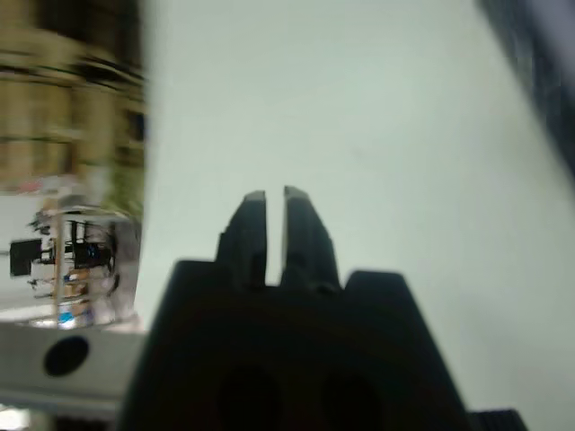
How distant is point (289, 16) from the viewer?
188 mm

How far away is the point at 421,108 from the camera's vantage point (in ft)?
0.478

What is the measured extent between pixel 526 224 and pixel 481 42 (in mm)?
90

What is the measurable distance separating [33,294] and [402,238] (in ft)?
14.812

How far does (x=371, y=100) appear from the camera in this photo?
16.3 centimetres

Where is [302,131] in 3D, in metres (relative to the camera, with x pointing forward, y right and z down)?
(0.203, 0.022, -0.066)

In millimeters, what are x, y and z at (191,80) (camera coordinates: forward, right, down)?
(287, -89, -149)

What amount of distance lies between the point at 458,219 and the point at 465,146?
0.039 m

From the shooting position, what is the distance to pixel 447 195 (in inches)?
5.81

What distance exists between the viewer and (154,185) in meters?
0.421

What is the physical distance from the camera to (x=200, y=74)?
0.899 feet

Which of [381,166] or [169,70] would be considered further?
[169,70]

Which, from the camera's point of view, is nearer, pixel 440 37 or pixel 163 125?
pixel 440 37

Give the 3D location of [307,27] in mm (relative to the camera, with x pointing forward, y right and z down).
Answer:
(179, 23, -129)

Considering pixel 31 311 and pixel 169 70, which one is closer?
pixel 169 70

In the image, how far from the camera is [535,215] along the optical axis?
12.3 cm

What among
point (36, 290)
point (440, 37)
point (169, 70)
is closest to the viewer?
point (440, 37)

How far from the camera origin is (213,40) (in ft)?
0.825

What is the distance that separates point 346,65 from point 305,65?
0.032 metres

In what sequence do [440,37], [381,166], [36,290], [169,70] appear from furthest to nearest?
[36,290] → [169,70] → [381,166] → [440,37]

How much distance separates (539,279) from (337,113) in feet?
0.474

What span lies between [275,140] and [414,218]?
0.124m

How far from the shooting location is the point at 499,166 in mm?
129
